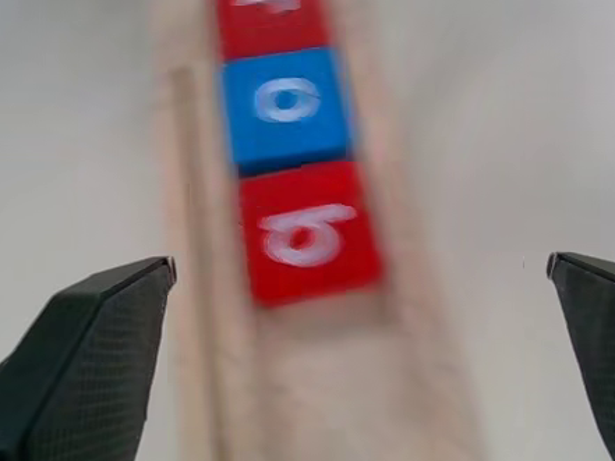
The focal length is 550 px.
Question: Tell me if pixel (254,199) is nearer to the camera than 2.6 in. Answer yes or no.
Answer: No

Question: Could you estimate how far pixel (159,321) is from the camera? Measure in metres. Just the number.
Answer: 0.099

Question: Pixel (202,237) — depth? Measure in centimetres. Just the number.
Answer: 14.5

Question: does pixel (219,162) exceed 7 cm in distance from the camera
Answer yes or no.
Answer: Yes

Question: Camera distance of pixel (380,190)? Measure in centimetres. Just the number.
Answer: 14.9

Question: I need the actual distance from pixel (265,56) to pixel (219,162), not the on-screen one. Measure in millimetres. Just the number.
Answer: 31

